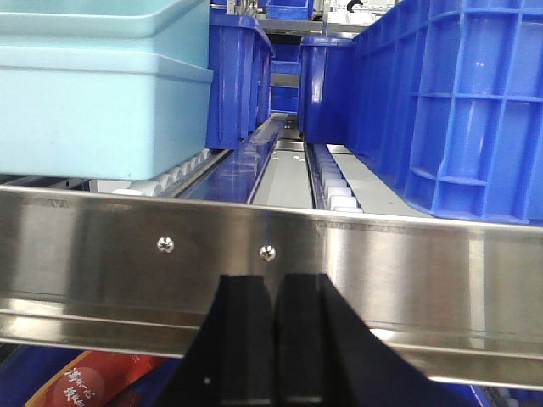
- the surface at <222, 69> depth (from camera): 54.3cm
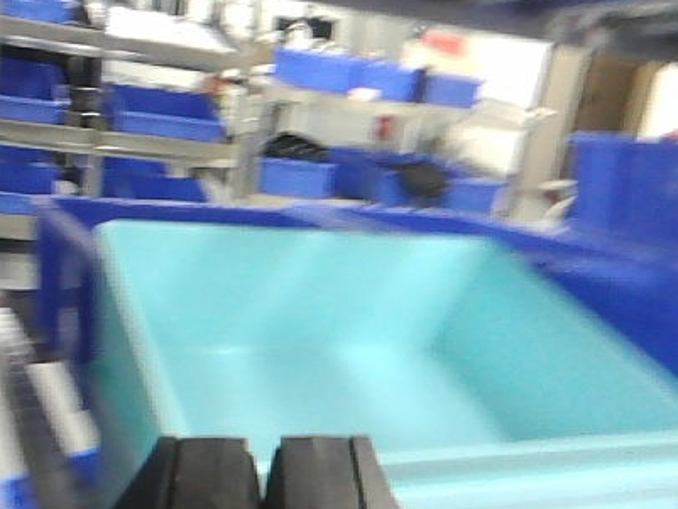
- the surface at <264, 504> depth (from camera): 10.2cm
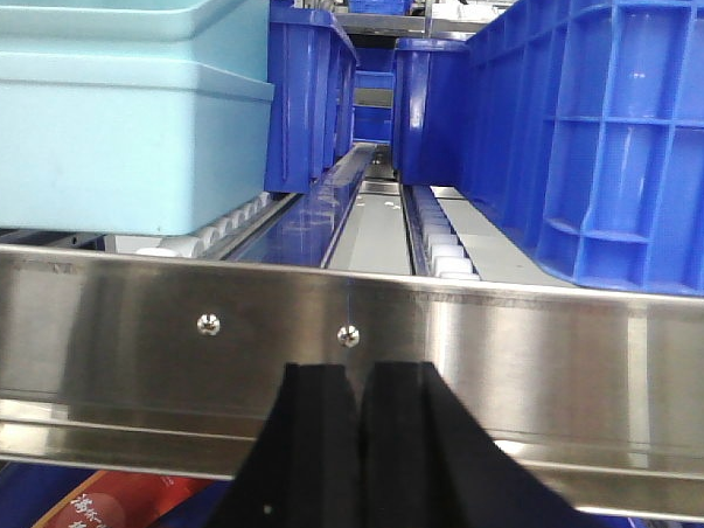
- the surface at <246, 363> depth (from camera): 24.3cm
